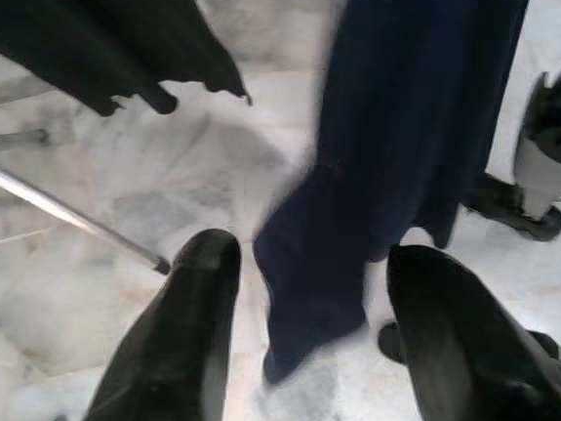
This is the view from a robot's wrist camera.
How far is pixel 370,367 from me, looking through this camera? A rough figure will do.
67 cm.
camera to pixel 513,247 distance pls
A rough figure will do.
67 cm.
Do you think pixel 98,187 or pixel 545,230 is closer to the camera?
Pixel 545,230.
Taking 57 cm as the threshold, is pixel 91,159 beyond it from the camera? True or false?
True.
